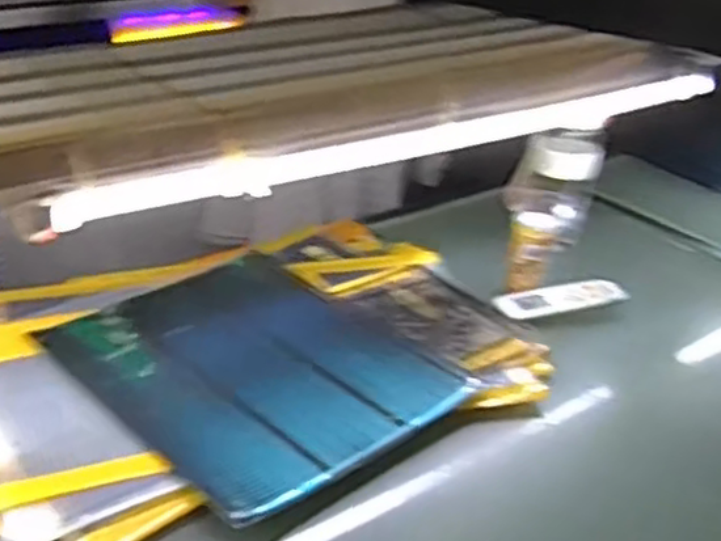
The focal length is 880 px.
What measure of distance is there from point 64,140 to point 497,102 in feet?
1.475

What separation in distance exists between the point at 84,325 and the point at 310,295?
284mm

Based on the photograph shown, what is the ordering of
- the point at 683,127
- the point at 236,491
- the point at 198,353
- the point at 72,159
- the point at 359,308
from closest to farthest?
the point at 72,159 → the point at 236,491 → the point at 198,353 → the point at 359,308 → the point at 683,127

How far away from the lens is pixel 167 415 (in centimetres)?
89.2

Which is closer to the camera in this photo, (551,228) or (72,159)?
(72,159)

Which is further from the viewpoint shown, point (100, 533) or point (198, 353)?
point (198, 353)

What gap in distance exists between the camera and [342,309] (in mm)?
1112

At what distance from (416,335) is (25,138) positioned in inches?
21.24

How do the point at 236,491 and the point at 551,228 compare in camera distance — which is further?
the point at 551,228

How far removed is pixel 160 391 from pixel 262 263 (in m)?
0.308

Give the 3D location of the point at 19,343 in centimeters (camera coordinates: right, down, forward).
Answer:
(-38.7, 8.3, 96.9)

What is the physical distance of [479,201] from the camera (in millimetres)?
1372

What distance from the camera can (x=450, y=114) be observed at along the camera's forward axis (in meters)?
0.933

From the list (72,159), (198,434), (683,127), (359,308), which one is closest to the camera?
(72,159)

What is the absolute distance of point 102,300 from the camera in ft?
3.507

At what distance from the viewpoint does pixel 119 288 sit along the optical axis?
1.100m

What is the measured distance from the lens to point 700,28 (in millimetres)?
1771

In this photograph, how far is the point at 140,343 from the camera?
0.997 meters

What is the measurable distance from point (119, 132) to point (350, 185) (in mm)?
1625

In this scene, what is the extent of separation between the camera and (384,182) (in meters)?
2.403

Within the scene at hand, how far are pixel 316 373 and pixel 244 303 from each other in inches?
6.72

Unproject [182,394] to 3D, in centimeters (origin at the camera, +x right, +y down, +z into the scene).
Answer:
(-19.0, 13.3, 92.1)

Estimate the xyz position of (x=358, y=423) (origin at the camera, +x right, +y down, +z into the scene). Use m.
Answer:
(-0.003, 0.158, 0.899)
